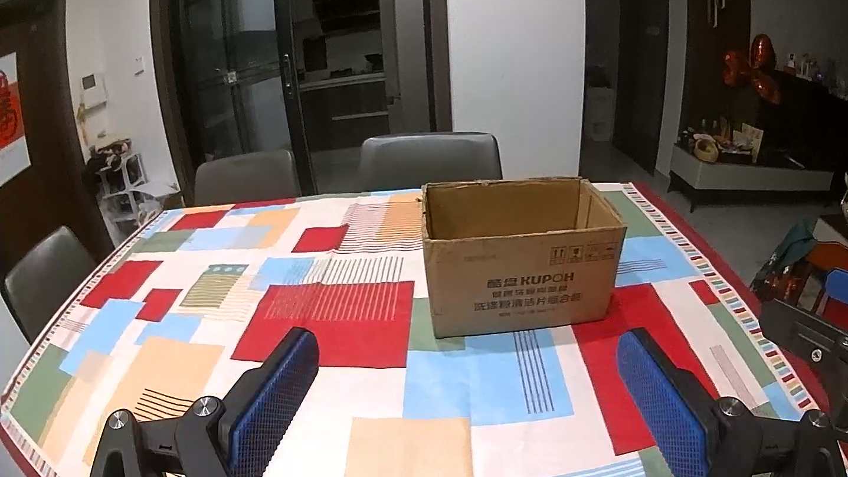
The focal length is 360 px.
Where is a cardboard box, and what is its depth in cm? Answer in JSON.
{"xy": [516, 253], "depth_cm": 39.1}
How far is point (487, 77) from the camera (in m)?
1.47
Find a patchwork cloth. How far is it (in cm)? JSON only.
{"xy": [428, 464], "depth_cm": 30.1}
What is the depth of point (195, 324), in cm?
45.7
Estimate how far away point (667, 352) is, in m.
0.40
